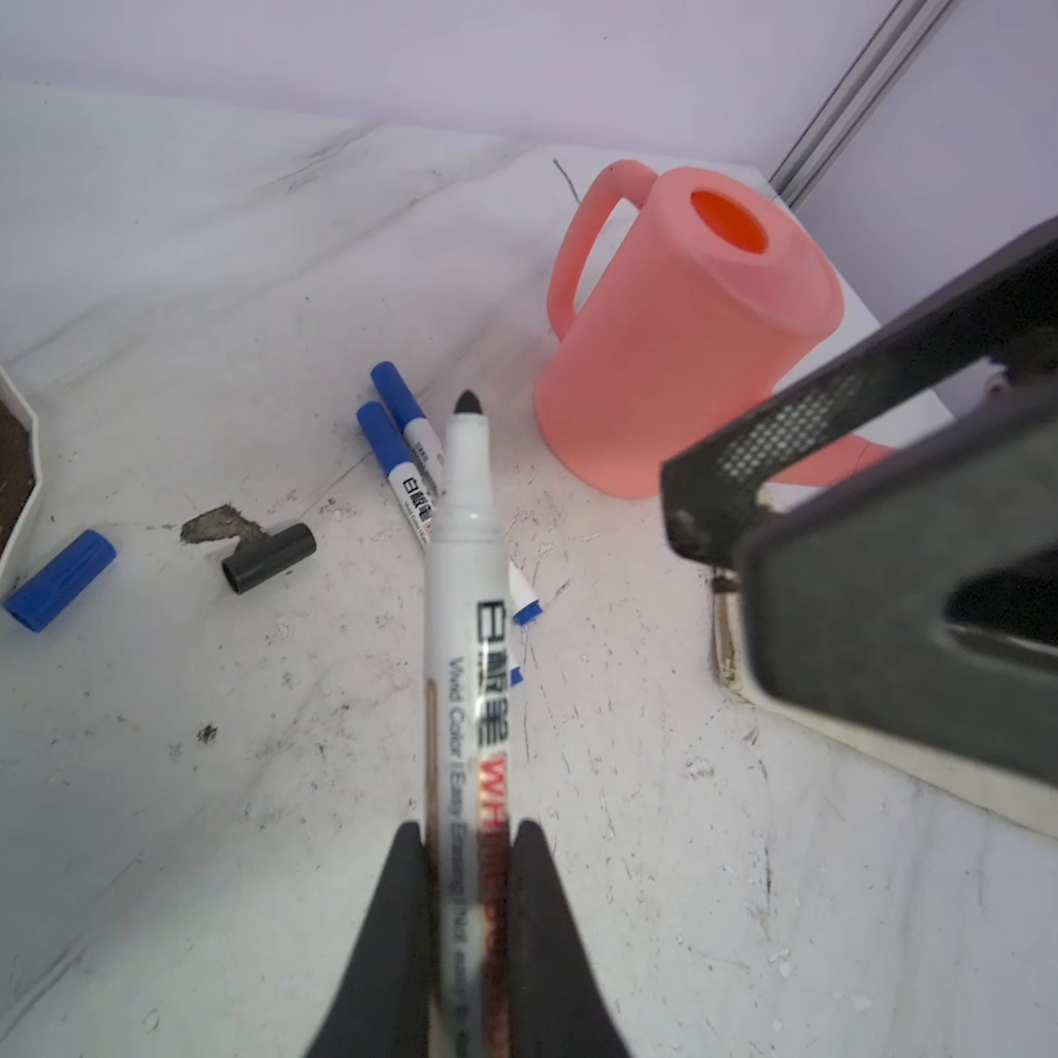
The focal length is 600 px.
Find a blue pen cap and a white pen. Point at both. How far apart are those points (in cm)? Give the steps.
Blue pen cap: at (56, 585), depth ~ 19.8 cm
White pen: at (467, 619), depth ~ 8.8 cm
Offset across the image ~ 13.8 cm
Depth offset = 19.8 - 8.8 = 11.0 cm
Straight-line distance = sqrt(offset across the image**2 + depth offset**2) = sqrt(13.8**2 + 11.0**2) = 17.6 cm
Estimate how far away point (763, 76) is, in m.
0.52
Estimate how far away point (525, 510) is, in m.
0.30
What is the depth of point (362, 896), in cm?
19.6
